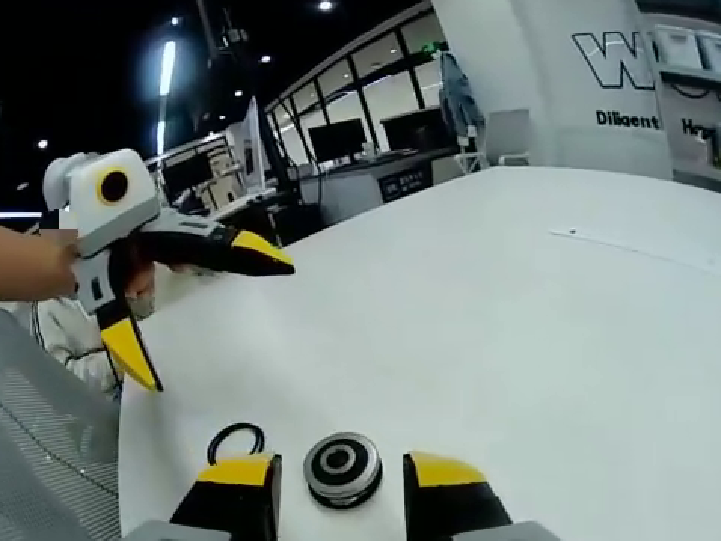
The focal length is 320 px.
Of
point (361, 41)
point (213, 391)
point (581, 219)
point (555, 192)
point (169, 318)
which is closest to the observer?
point (213, 391)

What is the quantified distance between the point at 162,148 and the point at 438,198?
4814 millimetres

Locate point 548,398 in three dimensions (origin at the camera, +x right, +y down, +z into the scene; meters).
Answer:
(0.122, 0.077, 0.165)

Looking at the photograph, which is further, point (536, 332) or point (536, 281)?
point (536, 281)

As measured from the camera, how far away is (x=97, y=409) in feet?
0.766

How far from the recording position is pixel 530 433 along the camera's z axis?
0.147m

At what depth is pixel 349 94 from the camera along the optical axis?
3799 millimetres

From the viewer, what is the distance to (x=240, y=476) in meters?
0.078

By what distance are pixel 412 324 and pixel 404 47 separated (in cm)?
366.5

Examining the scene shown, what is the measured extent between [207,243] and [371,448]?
176 millimetres

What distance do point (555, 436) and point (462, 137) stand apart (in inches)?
92.59

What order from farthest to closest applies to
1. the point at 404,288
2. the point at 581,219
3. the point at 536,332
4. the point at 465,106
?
the point at 465,106
the point at 581,219
the point at 404,288
the point at 536,332

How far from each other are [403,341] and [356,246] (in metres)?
0.297

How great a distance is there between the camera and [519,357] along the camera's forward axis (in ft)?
0.681

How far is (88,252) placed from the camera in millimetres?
166

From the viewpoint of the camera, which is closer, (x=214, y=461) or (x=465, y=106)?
(x=214, y=461)

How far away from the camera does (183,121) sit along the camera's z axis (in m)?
3.654

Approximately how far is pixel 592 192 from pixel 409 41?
10.759ft

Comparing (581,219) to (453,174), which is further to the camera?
(453,174)

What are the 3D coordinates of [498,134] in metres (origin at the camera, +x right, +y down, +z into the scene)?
(0.995, -0.989, 1.995)

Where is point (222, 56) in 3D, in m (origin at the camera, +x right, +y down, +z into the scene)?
(-0.270, -0.459, 0.510)

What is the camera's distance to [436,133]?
2.286 m

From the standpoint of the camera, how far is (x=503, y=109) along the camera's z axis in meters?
1.902
